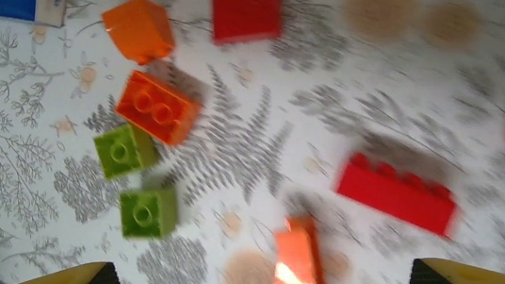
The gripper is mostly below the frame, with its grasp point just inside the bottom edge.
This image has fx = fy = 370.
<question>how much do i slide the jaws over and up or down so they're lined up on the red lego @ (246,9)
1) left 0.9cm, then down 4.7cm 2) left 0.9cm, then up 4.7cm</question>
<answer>2</answer>
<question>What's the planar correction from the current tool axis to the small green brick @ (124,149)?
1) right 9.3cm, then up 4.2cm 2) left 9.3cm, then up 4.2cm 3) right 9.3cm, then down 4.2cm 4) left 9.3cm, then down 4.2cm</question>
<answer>4</answer>
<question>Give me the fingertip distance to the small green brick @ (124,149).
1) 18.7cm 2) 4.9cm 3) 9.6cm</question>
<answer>1</answer>
